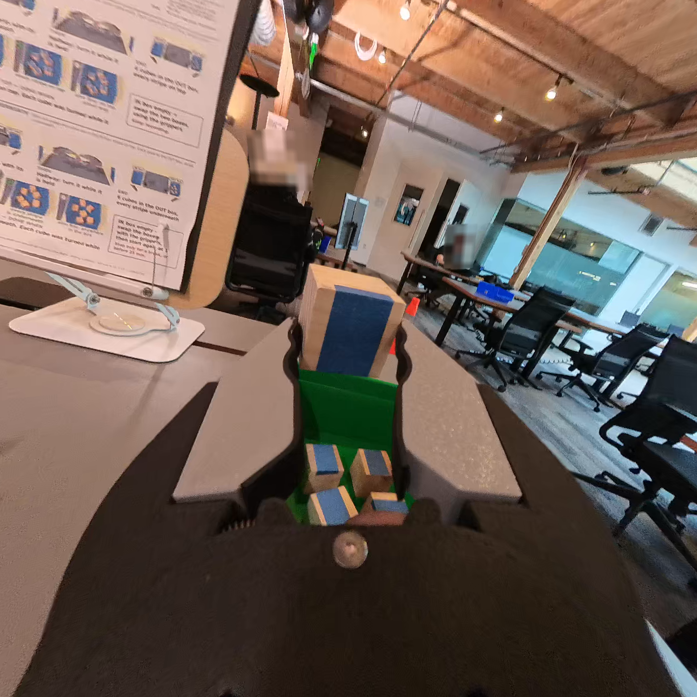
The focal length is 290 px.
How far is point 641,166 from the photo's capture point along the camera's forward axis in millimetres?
4689

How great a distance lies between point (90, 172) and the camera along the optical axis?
1.164ft

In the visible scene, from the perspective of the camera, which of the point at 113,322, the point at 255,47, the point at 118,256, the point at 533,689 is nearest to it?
the point at 533,689

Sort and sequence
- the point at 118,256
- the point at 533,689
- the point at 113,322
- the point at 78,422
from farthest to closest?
the point at 113,322, the point at 118,256, the point at 78,422, the point at 533,689

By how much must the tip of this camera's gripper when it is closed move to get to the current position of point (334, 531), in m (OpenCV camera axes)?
(-0.002, 0.047, -0.100)

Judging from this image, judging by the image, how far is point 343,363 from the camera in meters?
0.132

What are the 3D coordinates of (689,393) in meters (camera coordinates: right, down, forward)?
(1.766, 0.234, 1.512)

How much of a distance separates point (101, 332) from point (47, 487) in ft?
0.934

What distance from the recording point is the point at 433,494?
0.219 feet

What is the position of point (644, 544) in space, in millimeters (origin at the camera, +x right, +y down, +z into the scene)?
(1577, 1043, 1558)

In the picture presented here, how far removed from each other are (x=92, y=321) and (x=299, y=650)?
1.978 ft

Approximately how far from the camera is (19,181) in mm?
347

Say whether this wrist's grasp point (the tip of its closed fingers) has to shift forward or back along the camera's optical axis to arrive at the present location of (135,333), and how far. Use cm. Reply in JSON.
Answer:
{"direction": "forward", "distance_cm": 33.4}

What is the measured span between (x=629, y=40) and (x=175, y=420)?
205.14 inches

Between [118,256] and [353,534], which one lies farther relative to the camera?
[118,256]

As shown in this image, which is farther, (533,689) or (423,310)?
(423,310)

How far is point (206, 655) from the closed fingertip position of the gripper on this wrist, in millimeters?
128

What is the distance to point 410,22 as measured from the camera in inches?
146.80

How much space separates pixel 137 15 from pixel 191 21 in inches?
2.32

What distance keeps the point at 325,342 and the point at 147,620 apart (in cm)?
9.5

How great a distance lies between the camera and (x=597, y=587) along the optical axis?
0.160 feet

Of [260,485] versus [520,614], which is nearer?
[520,614]

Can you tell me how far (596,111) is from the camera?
4232 mm

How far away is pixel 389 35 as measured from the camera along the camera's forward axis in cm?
385.5

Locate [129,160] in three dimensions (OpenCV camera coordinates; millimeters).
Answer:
(-267, -230, 358)

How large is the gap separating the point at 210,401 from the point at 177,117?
0.436 m

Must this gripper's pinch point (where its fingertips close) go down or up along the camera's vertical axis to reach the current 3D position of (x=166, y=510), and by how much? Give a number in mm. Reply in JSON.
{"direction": "down", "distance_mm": 47}
